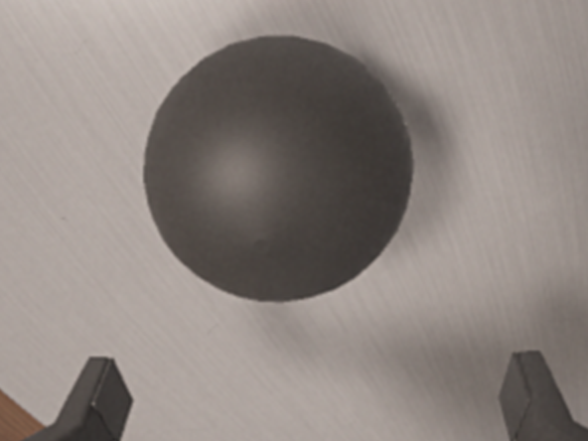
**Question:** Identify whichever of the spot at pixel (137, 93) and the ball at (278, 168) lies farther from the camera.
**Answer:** The spot at pixel (137, 93)

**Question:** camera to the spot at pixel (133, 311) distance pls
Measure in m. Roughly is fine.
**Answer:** ~0.20 m

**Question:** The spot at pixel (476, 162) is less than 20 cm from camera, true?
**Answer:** Yes

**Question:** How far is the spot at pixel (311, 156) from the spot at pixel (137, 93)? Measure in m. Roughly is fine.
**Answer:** ~0.08 m

